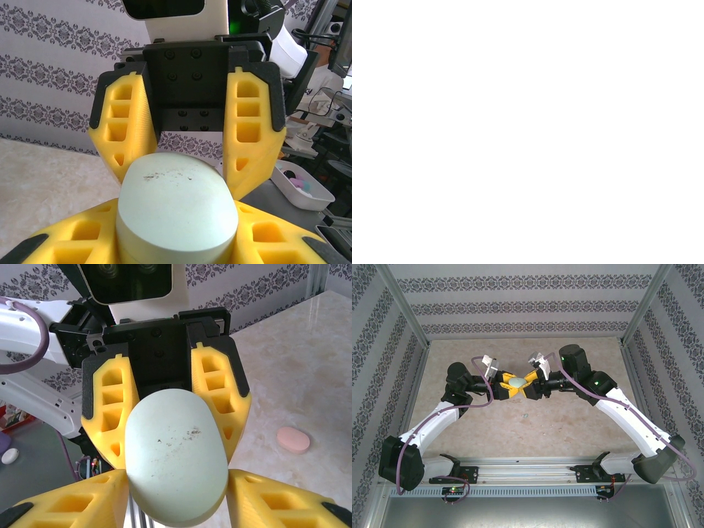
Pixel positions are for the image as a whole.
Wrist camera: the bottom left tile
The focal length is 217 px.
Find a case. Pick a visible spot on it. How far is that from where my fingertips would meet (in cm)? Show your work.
Where the fingertips would meet: at (177, 480), depth ≈ 9.3 cm
Case: at (176, 456), depth ≈ 8.0 cm
Ahead = object depth − fingertip depth = 8.0 − 9.3 = -1.3 cm
Right of the fingertips ≈ -0.1 cm
Down from the fingertips ≈ -1.4 cm
Distance = √(ahead² + right² + down²) = √((-1.3)² + (-0.1)² + (-1.4)²) = 1.9 cm
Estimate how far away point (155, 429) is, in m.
0.088
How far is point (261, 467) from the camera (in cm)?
41.6
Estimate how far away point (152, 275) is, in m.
0.102
